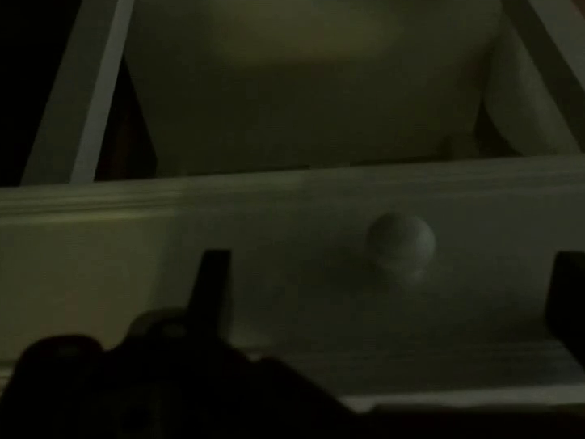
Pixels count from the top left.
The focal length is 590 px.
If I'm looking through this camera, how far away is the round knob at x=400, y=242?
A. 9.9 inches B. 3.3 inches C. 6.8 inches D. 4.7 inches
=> C
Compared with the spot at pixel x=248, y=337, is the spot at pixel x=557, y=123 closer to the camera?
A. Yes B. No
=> B
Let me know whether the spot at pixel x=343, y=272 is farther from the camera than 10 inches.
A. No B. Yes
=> A
